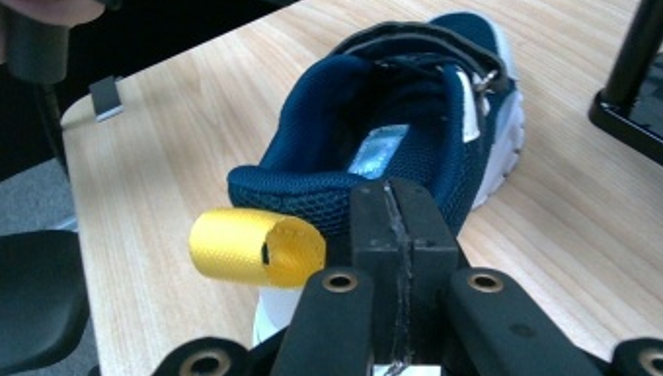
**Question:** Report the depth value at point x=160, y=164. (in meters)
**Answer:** Maybe 0.278 m.

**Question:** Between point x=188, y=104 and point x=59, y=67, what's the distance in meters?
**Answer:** I get 0.104 m.

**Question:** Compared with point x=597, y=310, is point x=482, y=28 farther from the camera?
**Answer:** Yes

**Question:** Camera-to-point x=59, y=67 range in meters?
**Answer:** Looks like 0.215 m.

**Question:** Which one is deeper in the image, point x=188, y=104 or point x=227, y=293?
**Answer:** It's point x=188, y=104.

